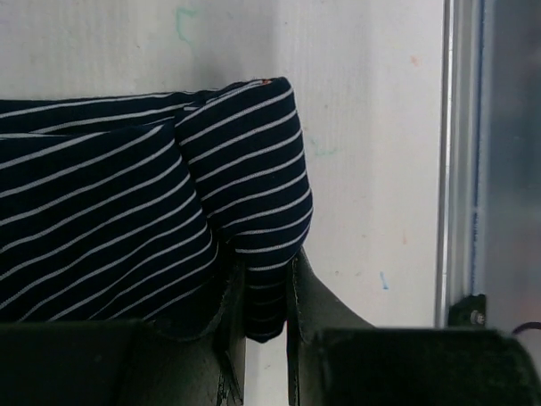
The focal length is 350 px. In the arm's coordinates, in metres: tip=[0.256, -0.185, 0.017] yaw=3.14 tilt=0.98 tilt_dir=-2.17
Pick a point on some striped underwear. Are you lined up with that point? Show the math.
Striped underwear: pixel (126, 191)
Spot straight below the gripper: (249, 245)
Error right in the image ~ -0.058 m
Error up in the image ~ 0.029 m
Image right, in the arm's axes = (cos(yaw), sin(yaw)) = (cos(3.14), sin(3.14)) = (-1.000, 0.002)
Image up, in the arm's axes = (-sin(yaw), cos(yaw)) = (-0.002, -1.000)
Move = error right * image right + error up * image up = -0.058 * (-1.000, 0.002) + 0.029 * (-0.002, -1.000) = (0.058, -0.029) m
Goal = tip + move = (0.256, -0.185) + (0.058, -0.029) = (0.314, -0.214) m
Distance to move = sqrt(0.058**2 + (-0.029)**2) = 0.065 m
Lined up (within 0.02 m)? 0.065 >= 0.02, so no
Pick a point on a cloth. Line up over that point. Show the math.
Cloth: pixel (238, 136)
Spot straight below the gripper: (249, 245)
Error right in the image ~ -0.028 m
Error up in the image ~ 0.047 m
Image right, in the arm's axes = (cos(yaw), sin(yaw)) = (cos(3.14), sin(3.14)) = (-1.000, 0.002)
Image up, in the arm's axes = (-sin(yaw), cos(yaw)) = (-0.002, -1.000)
Move = error right * image right + error up * image up = -0.028 * (-1.000, 0.002) + 0.047 * (-0.002, -1.000) = (0.028, -0.047) m
Goal = tip + move = (0.256, -0.185) + (0.028, -0.047) = (0.284, -0.232) m
Distance to move = sqrt(0.028**2 + (-0.047)**2) = 0.055 m
Already lined up (within 0.02 m)? 0.055 >= 0.02, so no
